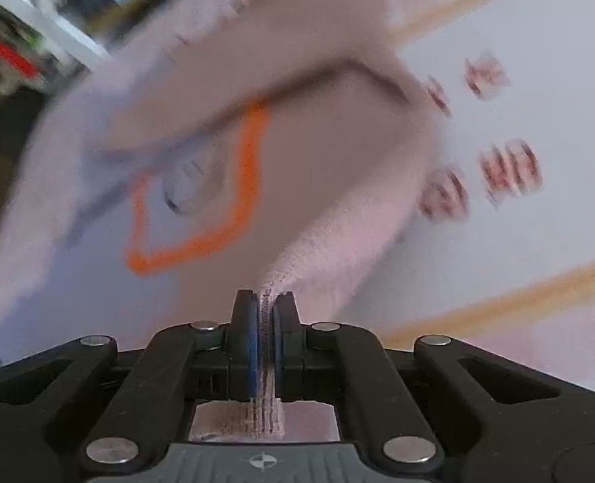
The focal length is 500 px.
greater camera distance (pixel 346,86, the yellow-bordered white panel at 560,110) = pixel 346,86
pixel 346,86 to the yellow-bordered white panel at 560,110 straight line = 14.1 cm
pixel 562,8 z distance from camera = 23.2 cm
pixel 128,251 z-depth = 40.0 cm
